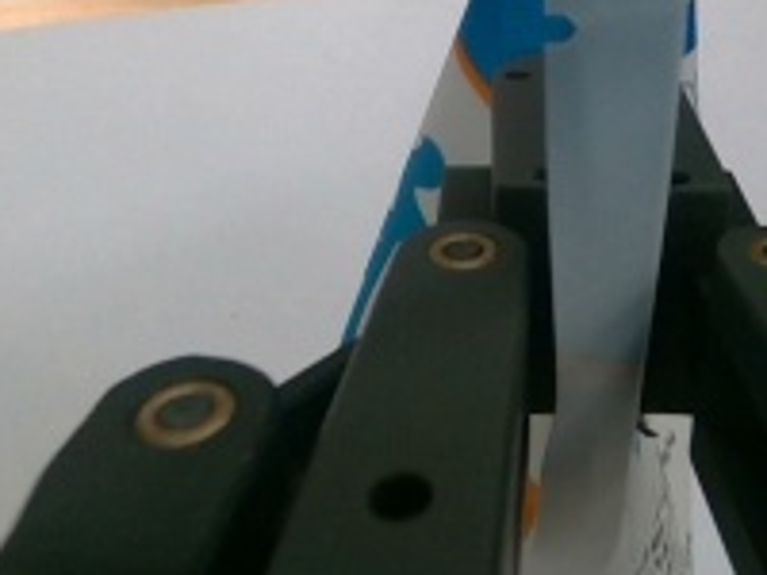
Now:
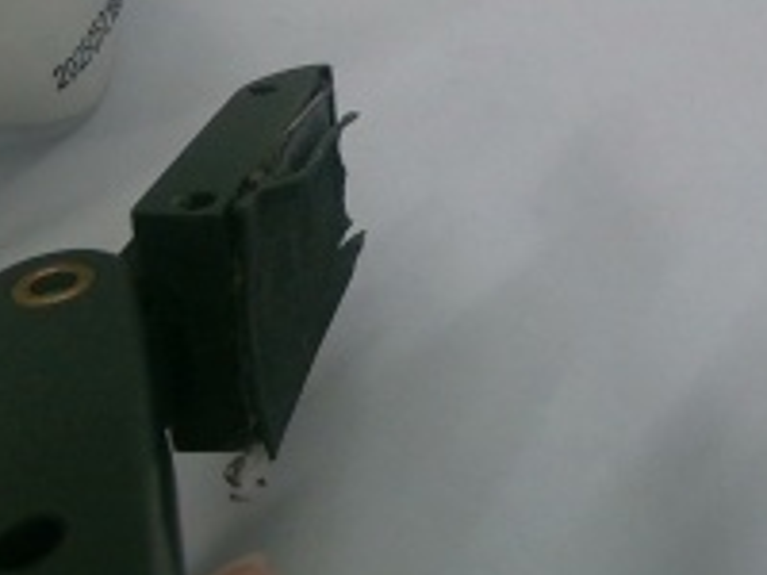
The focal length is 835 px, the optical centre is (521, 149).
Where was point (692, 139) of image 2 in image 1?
out of view
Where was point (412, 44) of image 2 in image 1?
out of view
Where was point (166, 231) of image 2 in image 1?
on the gripper
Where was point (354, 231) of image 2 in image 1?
out of view
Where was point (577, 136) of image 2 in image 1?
out of view
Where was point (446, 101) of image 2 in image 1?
out of view
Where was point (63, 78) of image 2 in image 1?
out of view
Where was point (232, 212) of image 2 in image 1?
on the gripper
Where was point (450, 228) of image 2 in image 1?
out of view
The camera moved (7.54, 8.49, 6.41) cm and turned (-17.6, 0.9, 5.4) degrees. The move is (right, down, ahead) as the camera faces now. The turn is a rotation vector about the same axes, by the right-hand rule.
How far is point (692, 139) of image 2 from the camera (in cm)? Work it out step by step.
Same point in image 1: out of view, so can't triangulate
Depth by eye: about 15.6 cm
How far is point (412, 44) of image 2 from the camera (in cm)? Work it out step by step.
Same point in image 1: out of view, so can't triangulate
Depth by eye: about 15.3 cm
